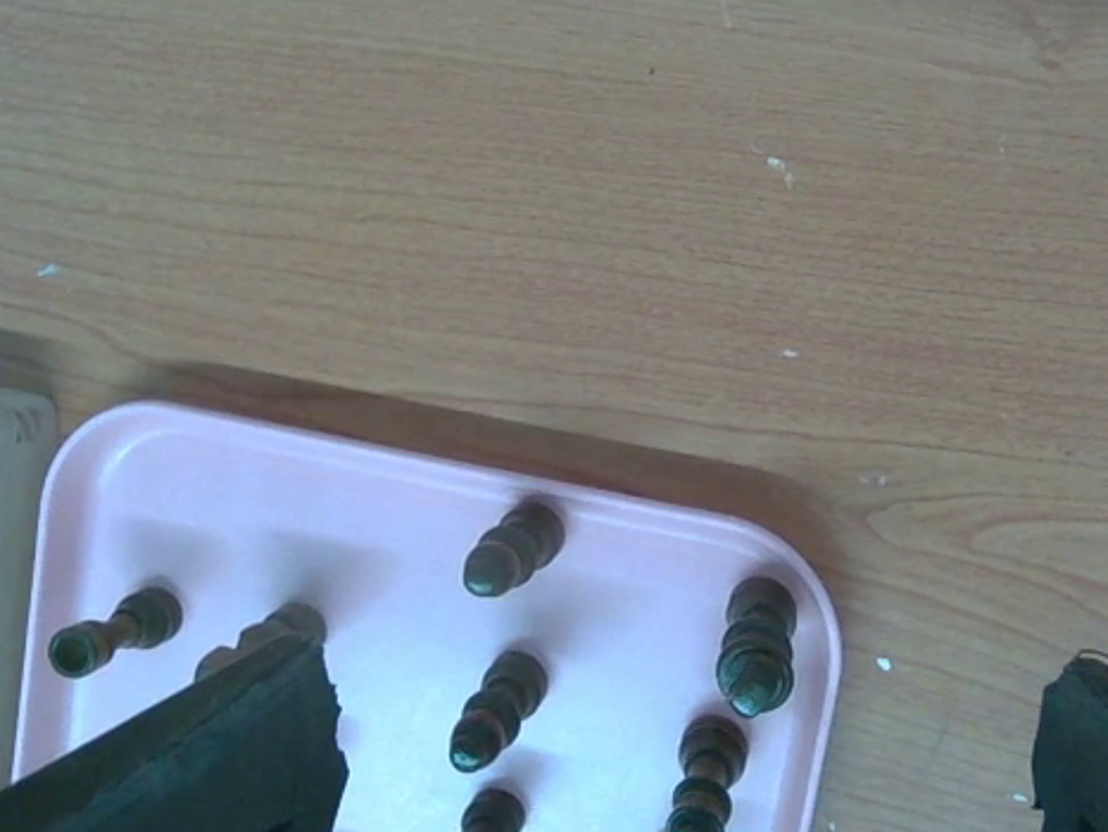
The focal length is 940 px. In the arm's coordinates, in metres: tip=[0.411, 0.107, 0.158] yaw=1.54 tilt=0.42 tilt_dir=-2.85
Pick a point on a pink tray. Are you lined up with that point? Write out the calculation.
Pink tray: at (241, 514)
Spot straight below the gripper: (775, 475)
Offset right in the image ≈ -0.148 m
Offset up in the image ≈ -0.016 m
Image right, in the arm's axes = (cos(yaw), sin(yaw)) = (cos(1.54), sin(1.54)) = (0.031, 1.000)
Image up, in the arm's axes = (-sin(yaw), cos(yaw)) = (-1.000, 0.031)
Move = offset right · image right + offset up · image up = -0.148 · (0.031, 1.000) + (-0.016) · (-1.000, 0.031) = (0.011, -0.148) m
New position = tip + move = (0.411, 0.107) + (0.011, -0.148) = (0.422, -0.041) m
Distance to move = √(0.011² + (-0.148)²) = 0.148 m
Lined up (within 0.02 m)? 0.148 ≥ 0.02, so no
